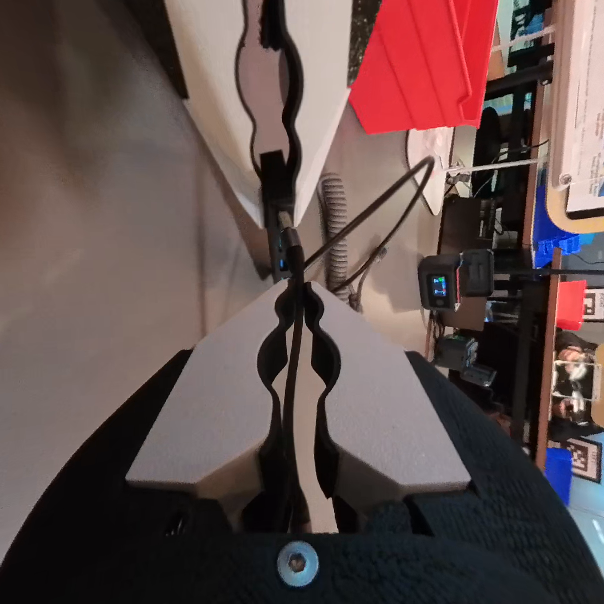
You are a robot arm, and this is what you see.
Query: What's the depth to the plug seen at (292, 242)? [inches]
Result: roughly 6.0 inches
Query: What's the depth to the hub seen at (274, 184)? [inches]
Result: roughly 6.3 inches
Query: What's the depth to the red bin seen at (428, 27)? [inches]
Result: roughly 9.7 inches
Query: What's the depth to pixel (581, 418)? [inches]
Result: roughly 71.9 inches
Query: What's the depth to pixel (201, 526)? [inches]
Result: roughly 2.2 inches
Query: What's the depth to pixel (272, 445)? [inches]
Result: roughly 2.8 inches
